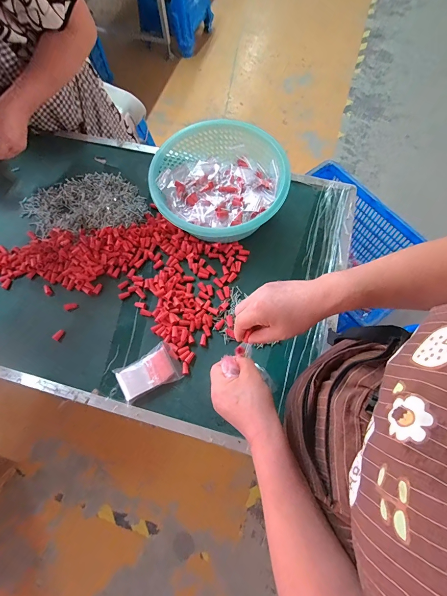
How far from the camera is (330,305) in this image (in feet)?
1.175

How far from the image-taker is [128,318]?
0.604 metres

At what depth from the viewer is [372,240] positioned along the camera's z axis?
4.319ft

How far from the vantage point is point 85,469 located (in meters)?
1.124

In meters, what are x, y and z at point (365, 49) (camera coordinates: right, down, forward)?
(0.961, -1.682, 2.020)

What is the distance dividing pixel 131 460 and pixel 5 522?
1.559ft

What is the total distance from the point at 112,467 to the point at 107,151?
1103 millimetres

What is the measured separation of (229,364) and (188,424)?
195mm

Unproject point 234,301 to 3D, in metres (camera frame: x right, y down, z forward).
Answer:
(0.022, 0.008, 0.599)

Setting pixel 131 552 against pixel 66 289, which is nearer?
pixel 66 289

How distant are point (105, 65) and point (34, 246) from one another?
1886 mm

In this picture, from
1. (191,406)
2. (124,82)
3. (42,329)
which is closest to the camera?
(191,406)

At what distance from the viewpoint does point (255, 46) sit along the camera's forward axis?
205.4 cm

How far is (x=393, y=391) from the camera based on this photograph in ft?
0.755

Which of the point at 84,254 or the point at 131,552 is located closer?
the point at 84,254

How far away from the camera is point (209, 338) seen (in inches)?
22.87

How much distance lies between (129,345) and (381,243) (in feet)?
3.801

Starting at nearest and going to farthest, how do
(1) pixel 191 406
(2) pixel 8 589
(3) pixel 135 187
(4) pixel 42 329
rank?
(1) pixel 191 406
(4) pixel 42 329
(3) pixel 135 187
(2) pixel 8 589

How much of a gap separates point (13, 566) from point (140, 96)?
2.617 metres

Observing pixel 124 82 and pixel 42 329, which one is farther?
pixel 124 82

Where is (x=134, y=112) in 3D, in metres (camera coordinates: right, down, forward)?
(-0.352, -0.732, 1.180)

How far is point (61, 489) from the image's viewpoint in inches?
43.22

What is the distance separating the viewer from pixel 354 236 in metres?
1.386
